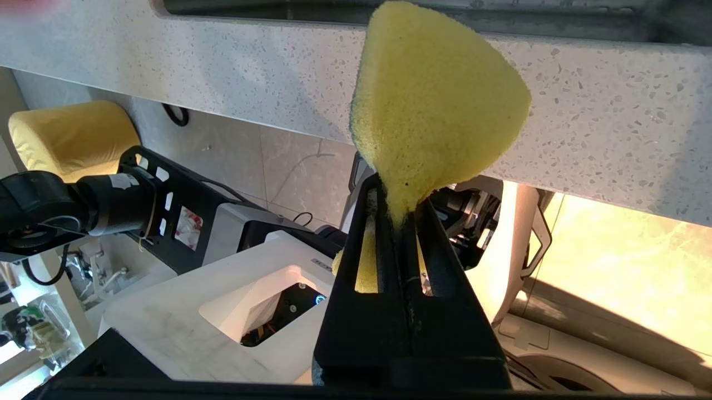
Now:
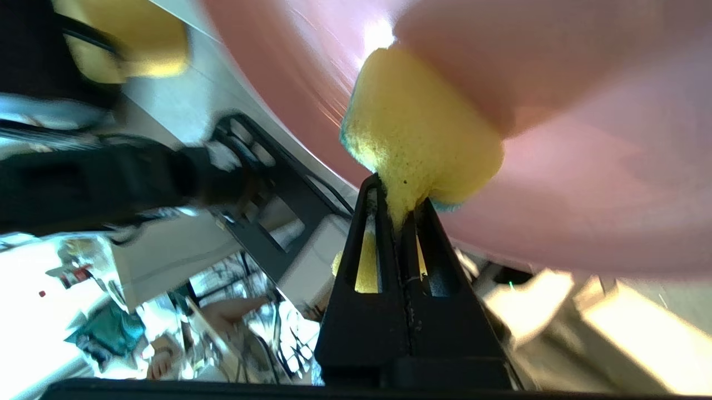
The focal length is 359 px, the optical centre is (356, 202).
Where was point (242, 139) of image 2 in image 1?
[144, 167]
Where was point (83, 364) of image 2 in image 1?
out of view
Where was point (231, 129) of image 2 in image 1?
[135, 162]
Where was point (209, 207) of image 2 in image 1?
[121, 228]
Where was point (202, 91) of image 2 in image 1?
hidden
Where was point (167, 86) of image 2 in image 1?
hidden
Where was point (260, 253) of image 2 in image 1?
[177, 261]
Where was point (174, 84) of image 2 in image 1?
hidden
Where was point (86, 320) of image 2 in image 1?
out of view
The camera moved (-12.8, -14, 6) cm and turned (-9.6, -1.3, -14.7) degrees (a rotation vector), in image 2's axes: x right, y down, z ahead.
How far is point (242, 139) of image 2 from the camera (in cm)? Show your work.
Match in image 1: (144, 167)
Lens distortion: small
Corrected for the turn = (144, 167) rotated by (9.6, 1.3, 14.7) degrees = (170, 52)
Shift in y = 52 - 139 = -87 px
Pixels from centre = 52 - 202 = -150 px
Depth = (focal length * move down - pixels from centre * move ahead) / shift = (359 * (-14) - (-150) * 6) / (-87) = (-5026 - (-900)) / (-87) = -4126 / (-87) = 47.4 cm
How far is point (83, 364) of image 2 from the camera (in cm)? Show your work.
Match in image 1: out of view, so can't triangulate
Estimated depth: about 337.1 cm
